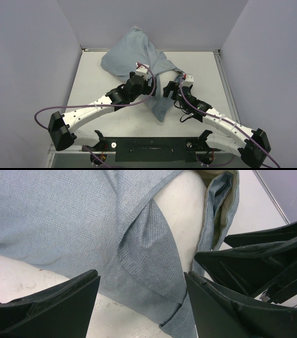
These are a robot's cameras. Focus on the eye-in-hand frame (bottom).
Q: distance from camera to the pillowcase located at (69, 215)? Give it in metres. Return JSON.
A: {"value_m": 0.197}
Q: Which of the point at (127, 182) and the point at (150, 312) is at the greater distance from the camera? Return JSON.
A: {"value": "point at (150, 312)"}
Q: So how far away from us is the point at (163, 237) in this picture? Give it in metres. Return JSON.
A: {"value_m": 0.191}
